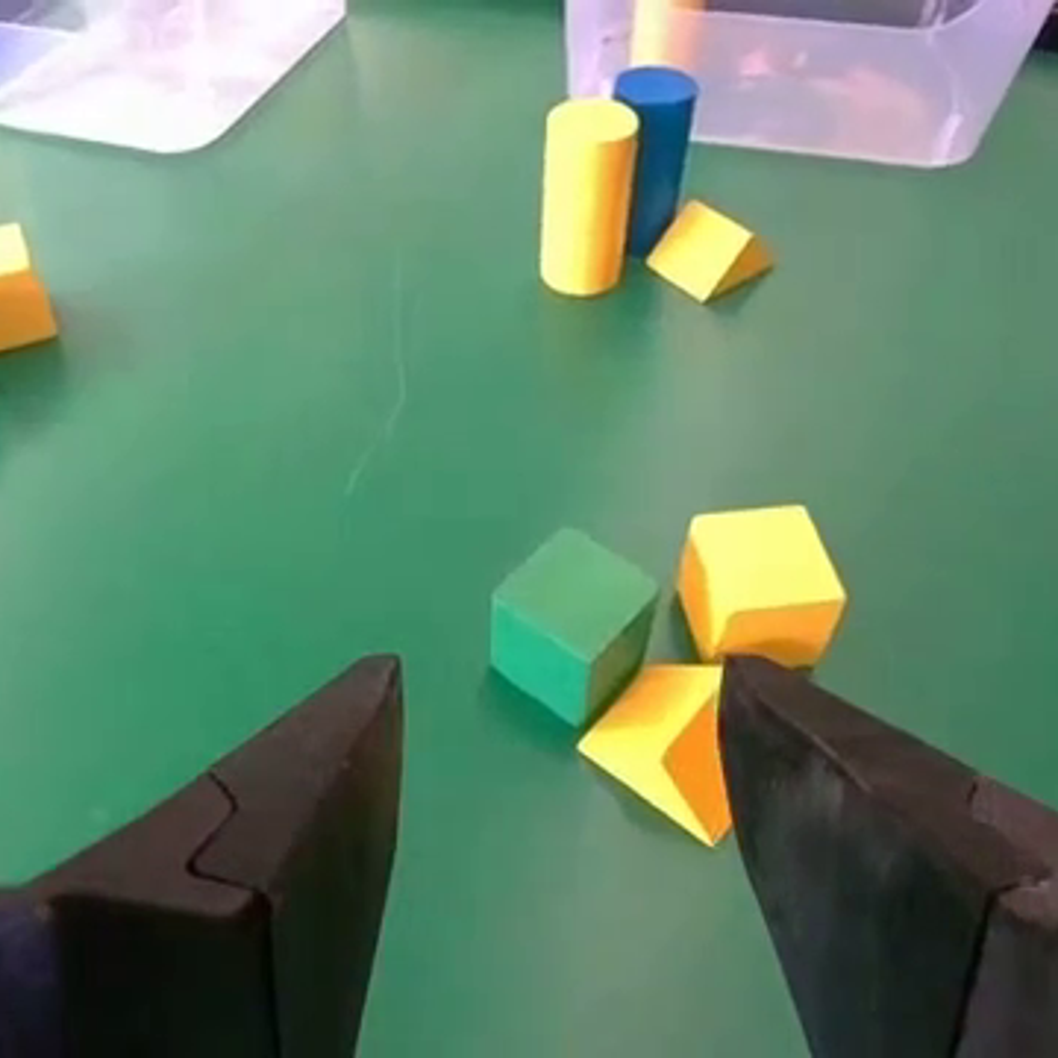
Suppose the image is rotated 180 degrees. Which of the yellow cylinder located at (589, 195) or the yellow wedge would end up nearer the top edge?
the yellow wedge
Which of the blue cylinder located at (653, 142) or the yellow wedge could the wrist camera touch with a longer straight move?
the blue cylinder
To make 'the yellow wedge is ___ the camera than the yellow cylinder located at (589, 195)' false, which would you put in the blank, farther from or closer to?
farther from
